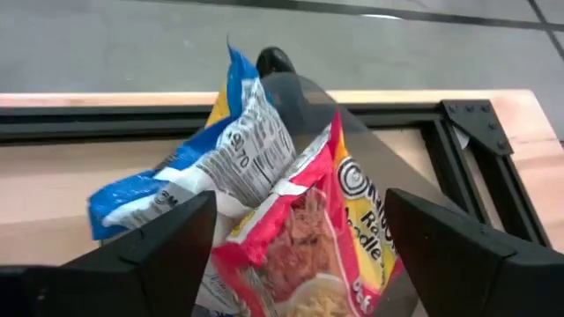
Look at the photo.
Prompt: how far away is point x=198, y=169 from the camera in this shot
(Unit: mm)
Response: 106 mm.

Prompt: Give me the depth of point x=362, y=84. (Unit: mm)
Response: 1386 mm.

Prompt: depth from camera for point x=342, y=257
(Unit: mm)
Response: 131 mm.

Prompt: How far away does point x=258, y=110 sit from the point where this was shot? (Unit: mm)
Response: 120 mm.

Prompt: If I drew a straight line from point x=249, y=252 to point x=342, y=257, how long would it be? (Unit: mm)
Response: 47 mm.

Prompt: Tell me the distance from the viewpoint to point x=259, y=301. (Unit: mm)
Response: 119 mm.

